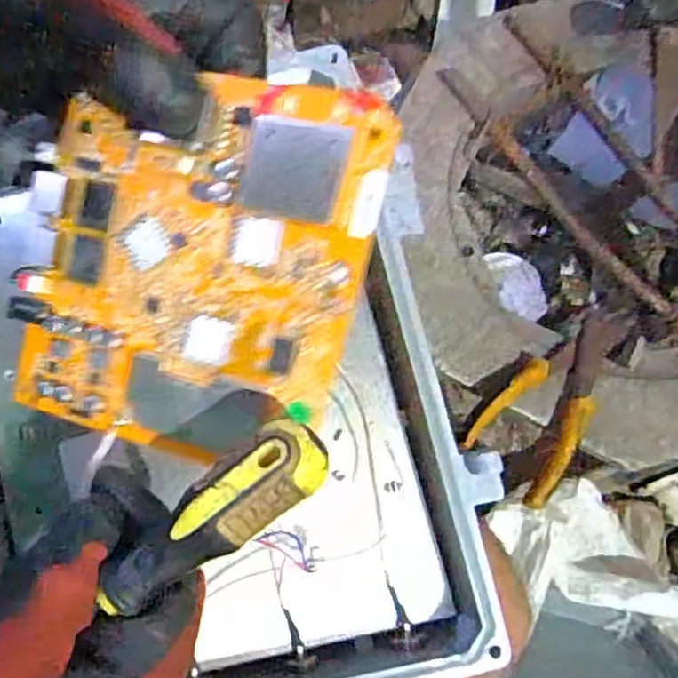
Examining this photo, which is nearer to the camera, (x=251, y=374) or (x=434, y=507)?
(x=251, y=374)

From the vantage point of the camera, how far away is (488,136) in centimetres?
59.7

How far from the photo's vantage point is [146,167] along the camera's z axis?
23.2cm

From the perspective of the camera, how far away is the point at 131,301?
0.236 m

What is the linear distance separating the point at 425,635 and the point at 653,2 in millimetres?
560

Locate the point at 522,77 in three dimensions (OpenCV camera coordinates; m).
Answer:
(0.144, -0.222, 0.631)

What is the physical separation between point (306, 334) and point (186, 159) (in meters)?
0.074

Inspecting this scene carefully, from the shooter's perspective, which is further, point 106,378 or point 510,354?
point 510,354

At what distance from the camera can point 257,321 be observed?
0.230 m

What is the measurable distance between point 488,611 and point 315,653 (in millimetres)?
76

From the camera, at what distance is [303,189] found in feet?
0.742

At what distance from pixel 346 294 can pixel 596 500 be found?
0.481 m

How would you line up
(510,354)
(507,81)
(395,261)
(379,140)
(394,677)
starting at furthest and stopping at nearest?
(507,81)
(510,354)
(395,261)
(394,677)
(379,140)

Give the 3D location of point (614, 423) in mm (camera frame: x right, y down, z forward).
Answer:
(197, 66, 560)

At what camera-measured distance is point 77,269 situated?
23.6cm

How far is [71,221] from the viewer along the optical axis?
236mm

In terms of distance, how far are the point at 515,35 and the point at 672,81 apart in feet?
0.437

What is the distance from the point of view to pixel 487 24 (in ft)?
2.051

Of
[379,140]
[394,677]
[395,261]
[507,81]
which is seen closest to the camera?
[379,140]

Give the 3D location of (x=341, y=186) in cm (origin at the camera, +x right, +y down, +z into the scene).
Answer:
(-0.2, -5.0, 22.5)

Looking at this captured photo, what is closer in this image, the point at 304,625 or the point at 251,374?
the point at 251,374

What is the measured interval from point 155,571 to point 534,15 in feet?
1.947

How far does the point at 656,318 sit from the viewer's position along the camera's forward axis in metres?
0.592
